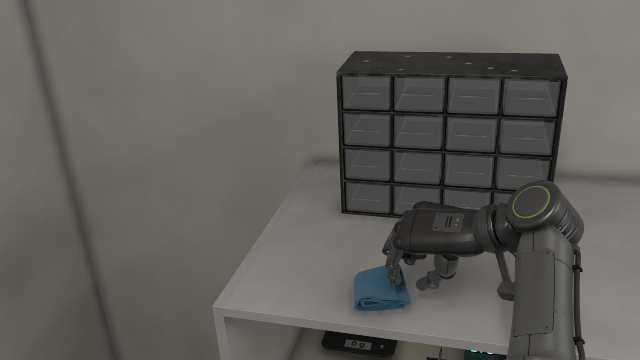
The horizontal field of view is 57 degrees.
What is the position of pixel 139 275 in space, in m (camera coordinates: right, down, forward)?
(-0.552, 0.292, 1.787)

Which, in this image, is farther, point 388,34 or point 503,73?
point 388,34

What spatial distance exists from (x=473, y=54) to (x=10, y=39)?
3.651ft

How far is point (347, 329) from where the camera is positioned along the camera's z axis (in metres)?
0.896

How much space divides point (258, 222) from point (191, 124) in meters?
0.316

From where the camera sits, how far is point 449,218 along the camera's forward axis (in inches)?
31.67

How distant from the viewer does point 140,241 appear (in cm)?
172.6

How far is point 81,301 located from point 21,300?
0.835 feet

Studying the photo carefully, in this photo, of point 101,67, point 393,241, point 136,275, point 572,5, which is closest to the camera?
point 393,241

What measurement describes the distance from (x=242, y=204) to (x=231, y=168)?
0.107m

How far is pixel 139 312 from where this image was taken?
1.858 m

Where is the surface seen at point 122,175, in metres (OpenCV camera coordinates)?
(-0.553, -0.013, 1.637)

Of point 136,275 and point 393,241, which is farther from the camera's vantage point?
point 136,275

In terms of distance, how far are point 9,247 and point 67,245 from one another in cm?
22.2

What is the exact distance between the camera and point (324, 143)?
143.1 centimetres

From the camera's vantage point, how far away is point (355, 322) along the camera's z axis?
895 millimetres

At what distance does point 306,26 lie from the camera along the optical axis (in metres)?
1.317

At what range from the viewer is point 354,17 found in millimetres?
1280

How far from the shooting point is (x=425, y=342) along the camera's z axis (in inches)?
34.19

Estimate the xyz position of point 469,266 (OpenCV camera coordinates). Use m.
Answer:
(0.259, 0.150, 1.014)

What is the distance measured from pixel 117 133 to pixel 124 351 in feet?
2.637

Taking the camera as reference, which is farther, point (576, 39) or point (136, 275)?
point (136, 275)

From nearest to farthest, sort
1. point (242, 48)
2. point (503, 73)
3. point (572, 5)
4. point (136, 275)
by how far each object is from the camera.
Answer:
point (503, 73), point (572, 5), point (242, 48), point (136, 275)
